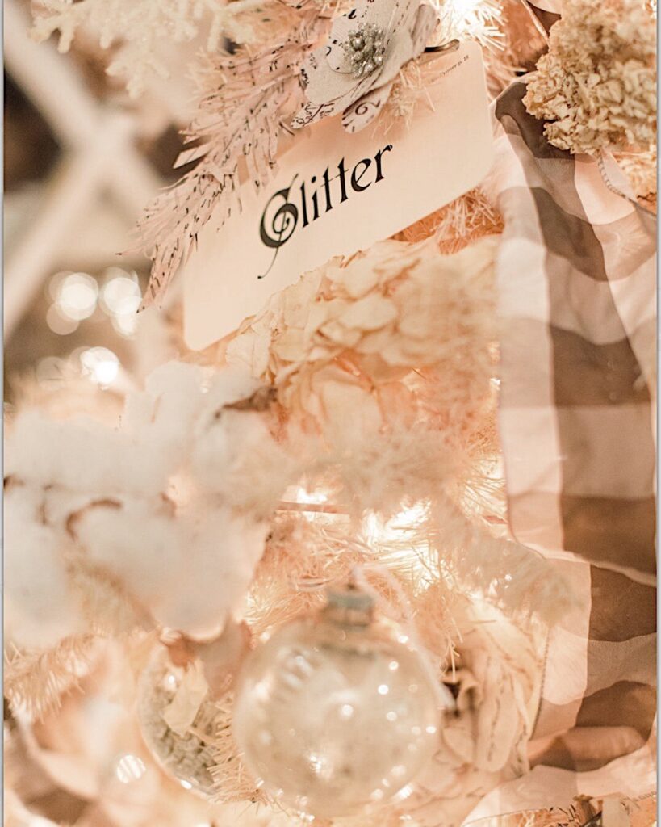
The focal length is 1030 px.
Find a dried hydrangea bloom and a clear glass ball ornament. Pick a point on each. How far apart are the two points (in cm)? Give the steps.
Dried hydrangea bloom: pixel (380, 337), depth ≈ 39.4 cm
Clear glass ball ornament: pixel (337, 711), depth ≈ 37.5 cm
Gap across the image ≈ 13.8 cm
Depth gap = 39.4 − 37.5 = 1.9 cm
Distance = √(gap across the image² + depth gap²) = √(13.8² + 1.9²) = 13.9 cm
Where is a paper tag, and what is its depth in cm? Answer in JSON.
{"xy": [340, 199], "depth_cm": 43.3}
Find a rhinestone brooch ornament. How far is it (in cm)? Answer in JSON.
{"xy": [366, 49], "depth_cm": 41.2}
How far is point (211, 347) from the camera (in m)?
0.470
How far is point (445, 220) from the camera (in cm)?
41.5
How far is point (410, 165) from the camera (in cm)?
41.7
